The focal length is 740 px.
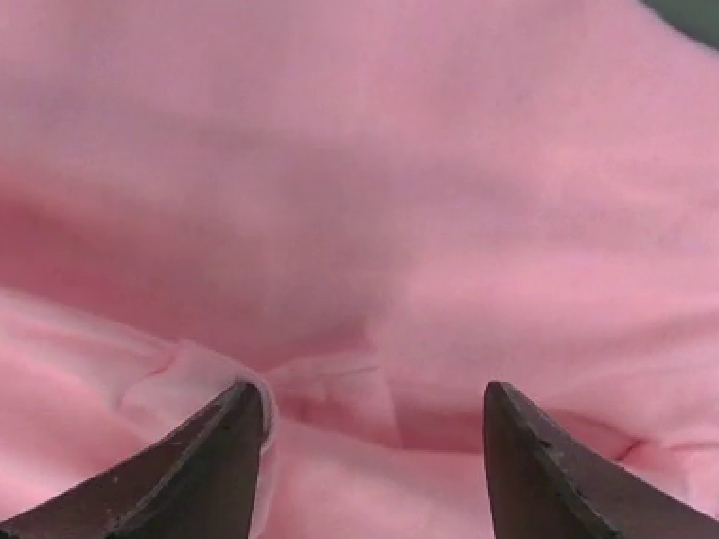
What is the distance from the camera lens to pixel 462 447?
0.655 feet

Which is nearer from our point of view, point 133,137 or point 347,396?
point 133,137

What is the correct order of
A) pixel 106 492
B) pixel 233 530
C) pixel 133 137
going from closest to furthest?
pixel 106 492
pixel 233 530
pixel 133 137

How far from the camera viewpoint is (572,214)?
18.4 centimetres

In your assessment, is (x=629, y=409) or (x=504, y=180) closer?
(x=504, y=180)

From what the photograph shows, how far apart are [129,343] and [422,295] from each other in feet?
0.228

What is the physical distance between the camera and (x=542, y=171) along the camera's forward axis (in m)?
0.178

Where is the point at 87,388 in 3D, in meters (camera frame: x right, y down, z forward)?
(-0.057, 0.025, 0.158)

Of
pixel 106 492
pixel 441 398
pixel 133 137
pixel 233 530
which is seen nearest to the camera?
pixel 106 492

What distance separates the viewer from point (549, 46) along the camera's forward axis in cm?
16.9

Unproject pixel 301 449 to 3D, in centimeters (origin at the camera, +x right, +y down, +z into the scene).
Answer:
(-1.3, 4.2, 17.4)

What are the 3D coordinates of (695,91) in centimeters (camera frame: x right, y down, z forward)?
(8.1, -4.3, 17.6)

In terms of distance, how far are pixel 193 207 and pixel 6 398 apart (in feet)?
0.183

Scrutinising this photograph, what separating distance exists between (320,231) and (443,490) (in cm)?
7.1

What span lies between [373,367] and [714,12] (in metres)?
0.121

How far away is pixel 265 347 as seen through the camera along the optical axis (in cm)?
17.7

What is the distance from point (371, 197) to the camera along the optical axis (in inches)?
6.69

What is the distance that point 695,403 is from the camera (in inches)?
8.57

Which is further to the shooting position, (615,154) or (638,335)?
(638,335)

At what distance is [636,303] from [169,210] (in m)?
0.124

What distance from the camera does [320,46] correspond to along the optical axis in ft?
0.507

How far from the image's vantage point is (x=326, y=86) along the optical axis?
0.519ft

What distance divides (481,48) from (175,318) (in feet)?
0.299
